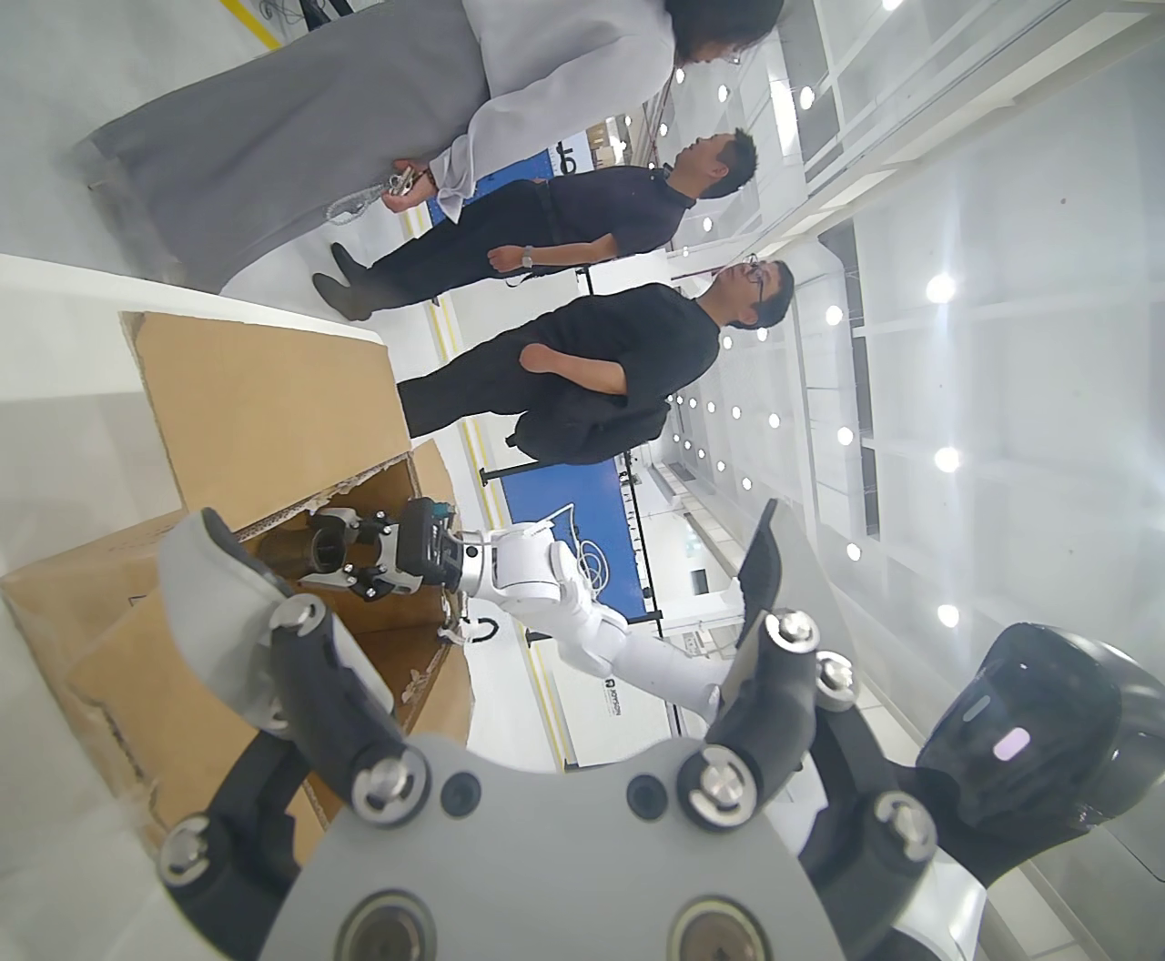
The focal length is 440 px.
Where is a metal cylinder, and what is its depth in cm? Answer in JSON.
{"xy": [297, 555], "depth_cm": 42.1}
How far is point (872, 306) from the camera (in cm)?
453.3
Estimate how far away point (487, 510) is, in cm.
340.4
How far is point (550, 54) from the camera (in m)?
0.79
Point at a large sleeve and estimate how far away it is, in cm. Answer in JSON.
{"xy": [621, 75], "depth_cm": 79.2}
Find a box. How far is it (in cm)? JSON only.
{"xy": [265, 441], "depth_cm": 26.5}
